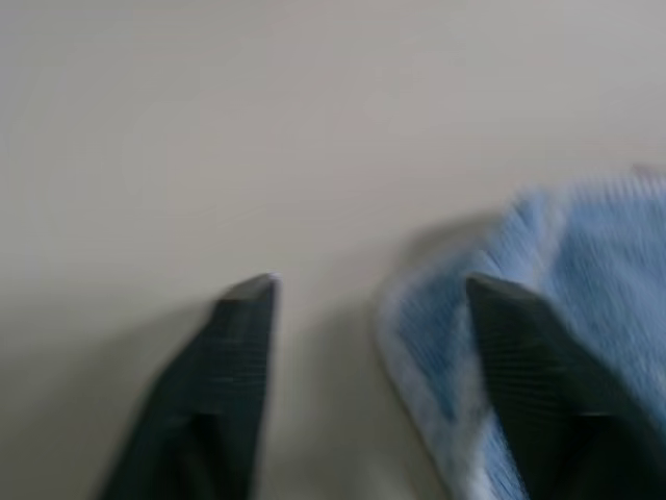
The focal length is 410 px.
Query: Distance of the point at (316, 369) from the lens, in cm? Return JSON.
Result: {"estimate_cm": 10.8}
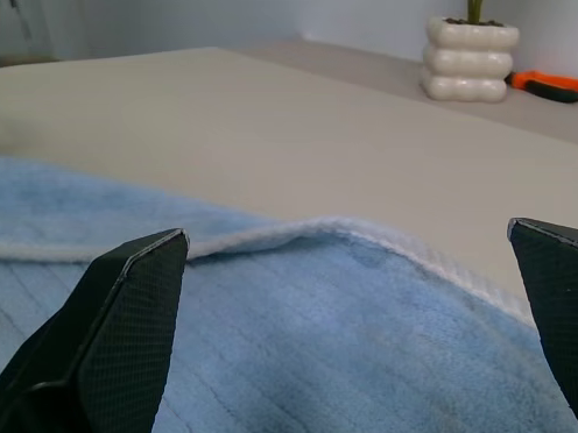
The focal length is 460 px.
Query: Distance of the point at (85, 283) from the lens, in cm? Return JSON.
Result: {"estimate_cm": 7.2}
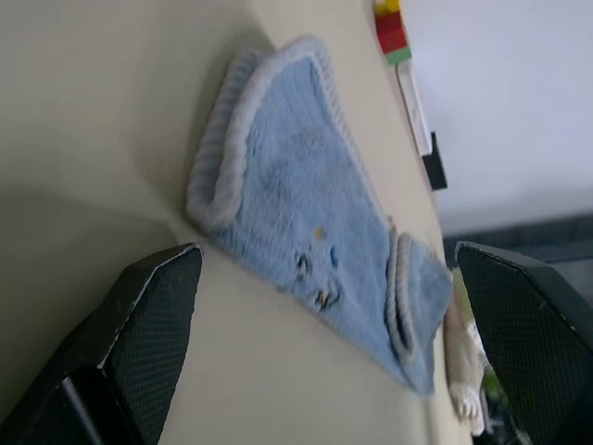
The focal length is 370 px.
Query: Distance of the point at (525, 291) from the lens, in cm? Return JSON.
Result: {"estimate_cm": 6.9}
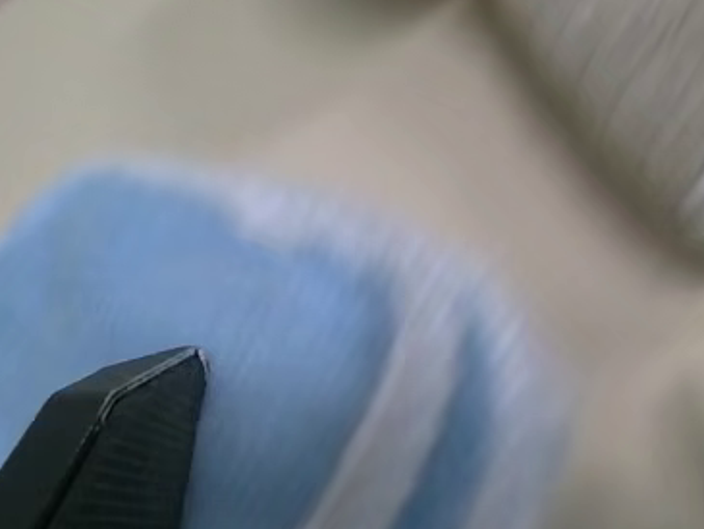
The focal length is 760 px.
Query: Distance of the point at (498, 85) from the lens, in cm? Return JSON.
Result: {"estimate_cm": 17.5}
